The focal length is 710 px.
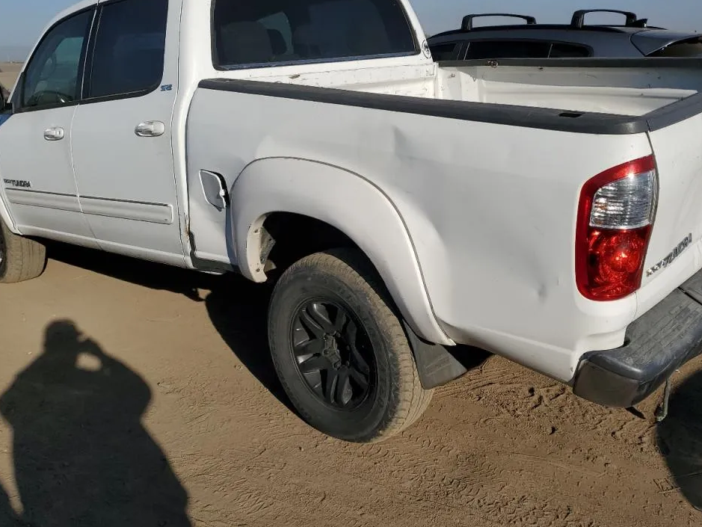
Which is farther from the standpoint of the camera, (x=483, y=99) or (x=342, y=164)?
(x=483, y=99)

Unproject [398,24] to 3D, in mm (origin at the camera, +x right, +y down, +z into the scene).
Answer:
(303, -1510, 4437)

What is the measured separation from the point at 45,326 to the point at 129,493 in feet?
7.09

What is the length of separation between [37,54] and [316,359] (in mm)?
3002

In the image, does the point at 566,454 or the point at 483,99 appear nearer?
the point at 566,454

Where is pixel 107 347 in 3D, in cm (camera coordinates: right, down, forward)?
(-148, 51, 441)

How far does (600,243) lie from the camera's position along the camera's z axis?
2.10m

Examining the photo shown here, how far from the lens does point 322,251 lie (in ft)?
10.1

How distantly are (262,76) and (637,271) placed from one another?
7.37 ft

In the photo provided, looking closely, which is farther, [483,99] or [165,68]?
[483,99]

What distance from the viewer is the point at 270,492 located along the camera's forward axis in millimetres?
2948

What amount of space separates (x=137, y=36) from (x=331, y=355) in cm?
204

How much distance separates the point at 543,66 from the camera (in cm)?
400

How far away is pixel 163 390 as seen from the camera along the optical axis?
3834 millimetres

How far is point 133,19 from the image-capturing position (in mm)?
3876

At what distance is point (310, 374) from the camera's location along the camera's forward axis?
10.7 feet

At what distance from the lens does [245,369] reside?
4.01 metres

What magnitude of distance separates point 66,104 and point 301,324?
2157 millimetres

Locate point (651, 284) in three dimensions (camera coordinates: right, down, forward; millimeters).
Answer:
(996, 70, 2285)

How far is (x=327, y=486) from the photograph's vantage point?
2962 millimetres

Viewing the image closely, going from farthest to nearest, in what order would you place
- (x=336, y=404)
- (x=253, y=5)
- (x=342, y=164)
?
1. (x=253, y=5)
2. (x=336, y=404)
3. (x=342, y=164)

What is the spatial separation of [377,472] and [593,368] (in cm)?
119

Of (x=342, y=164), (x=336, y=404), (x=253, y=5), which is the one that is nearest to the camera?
(x=342, y=164)
